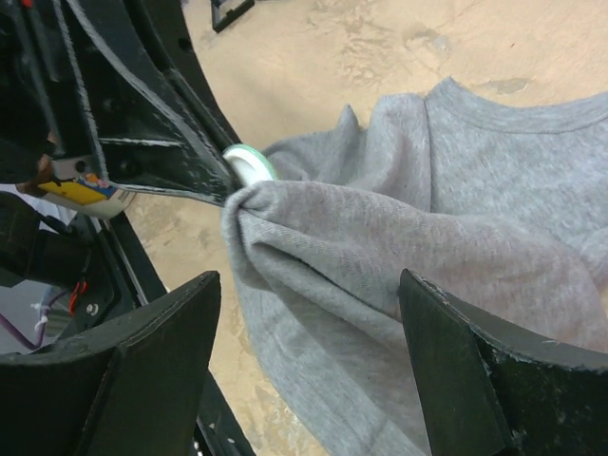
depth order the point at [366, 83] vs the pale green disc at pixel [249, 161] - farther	The point at [366, 83]
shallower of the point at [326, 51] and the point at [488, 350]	The point at [488, 350]
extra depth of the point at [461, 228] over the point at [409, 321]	4.1 cm
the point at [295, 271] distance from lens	14.0 cm
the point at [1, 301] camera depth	57.6 cm
